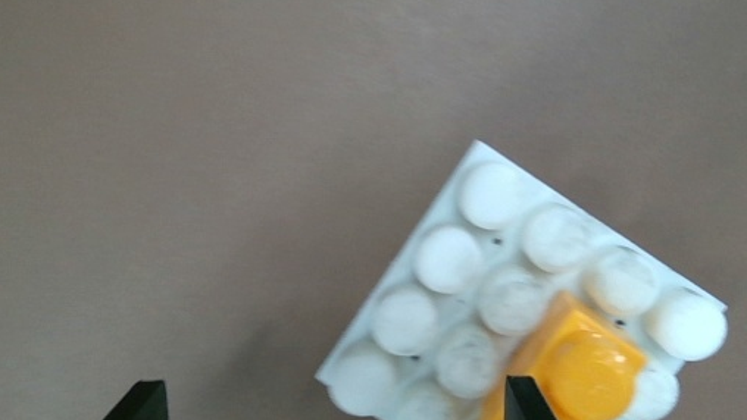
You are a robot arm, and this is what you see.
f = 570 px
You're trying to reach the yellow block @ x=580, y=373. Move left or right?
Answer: right
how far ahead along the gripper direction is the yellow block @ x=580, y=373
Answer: 0.9 in
